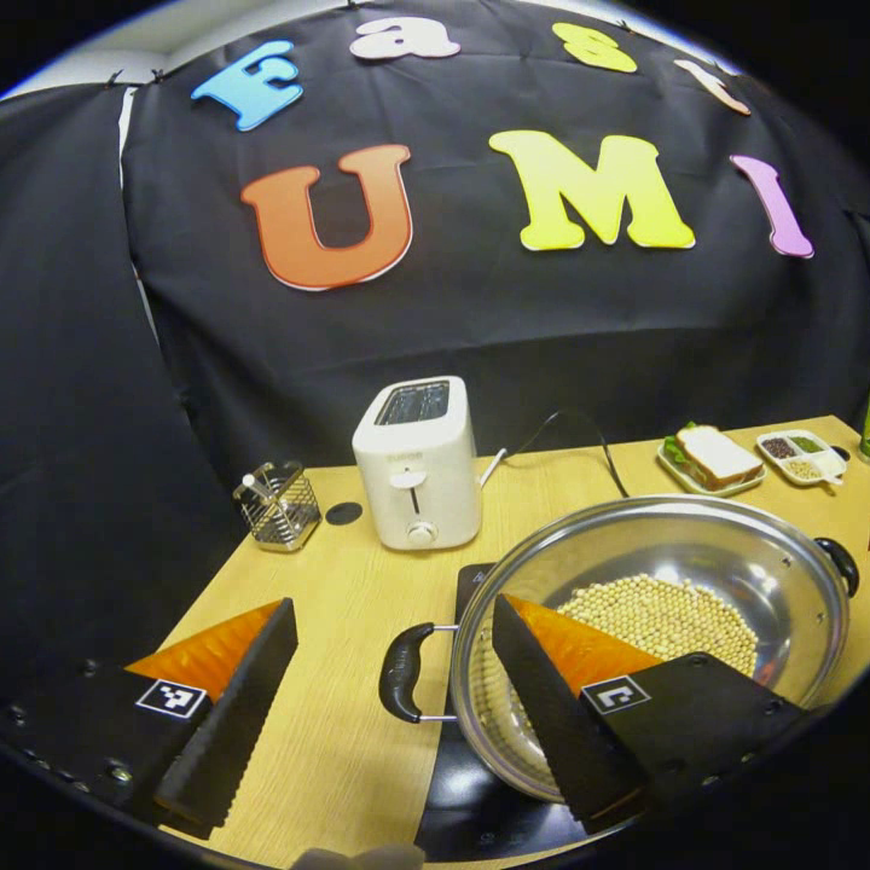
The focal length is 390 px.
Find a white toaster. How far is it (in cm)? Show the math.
Location: (411, 442)
Edges: (361, 476), (476, 455)
Size in the image = √((476 − 361)² + (476 − 455)²) = 117 px
True size ≈ 11.6 cm
Depth = focal length × true size / size in the image = 390 × 11.6 / 117 = 38.7 cm
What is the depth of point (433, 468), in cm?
36.6
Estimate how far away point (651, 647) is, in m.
0.195
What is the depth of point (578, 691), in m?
0.070
